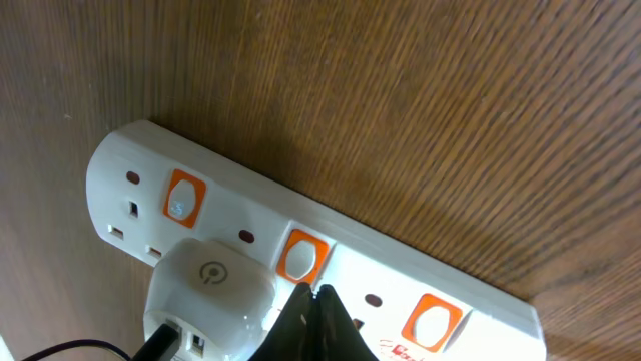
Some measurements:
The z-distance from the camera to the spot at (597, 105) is 9.3 cm.
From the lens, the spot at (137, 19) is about 13.2 cm away.
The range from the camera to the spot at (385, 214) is 13.4 cm.
